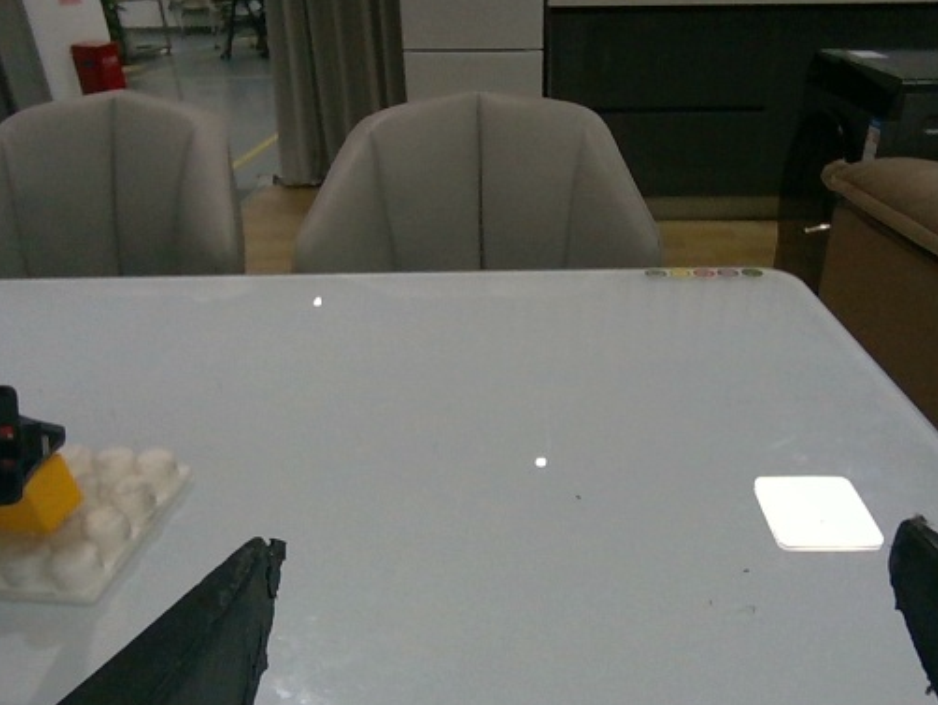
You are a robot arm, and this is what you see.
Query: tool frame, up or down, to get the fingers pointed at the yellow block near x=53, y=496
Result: down
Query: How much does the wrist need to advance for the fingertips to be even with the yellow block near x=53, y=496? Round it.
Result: about 27 centimeters
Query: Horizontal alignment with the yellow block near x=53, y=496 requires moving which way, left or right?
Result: left
